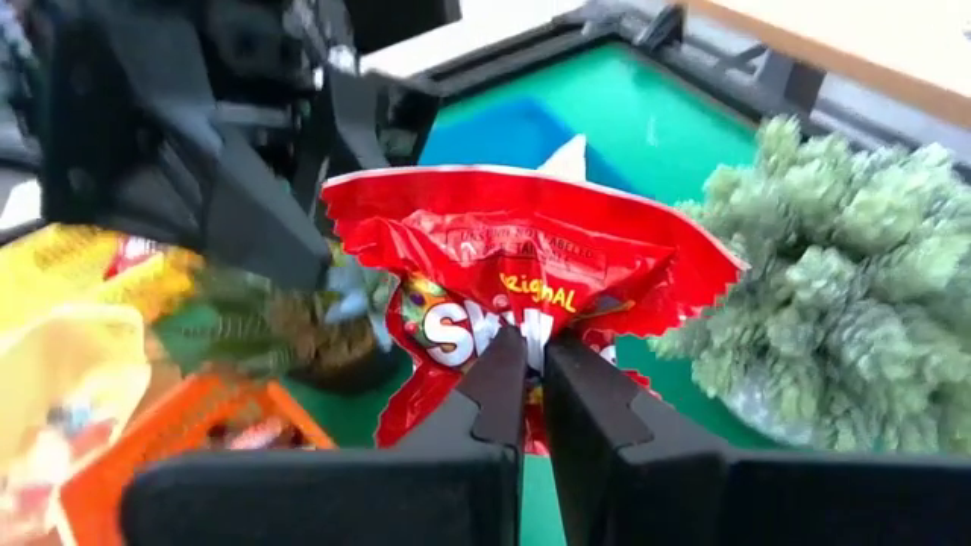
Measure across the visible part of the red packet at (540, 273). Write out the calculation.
True size ≈ 6.4 cm
Edges: (387, 306), (710, 237)
Apparent size = √((710 - 387)² + (306 - 237)²) = 330 px
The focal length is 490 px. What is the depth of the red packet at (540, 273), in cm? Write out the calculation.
Depth = focal length × true size / apparent size = 490 × 6.4 / 330 = 9.5 cm
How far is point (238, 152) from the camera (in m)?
0.118
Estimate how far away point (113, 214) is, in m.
0.133
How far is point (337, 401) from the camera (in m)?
0.324
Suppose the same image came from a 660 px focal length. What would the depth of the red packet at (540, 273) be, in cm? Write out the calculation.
Depth = focal length × true size / apparent size = 660 × 6.4 / 330 = 12.8 cm
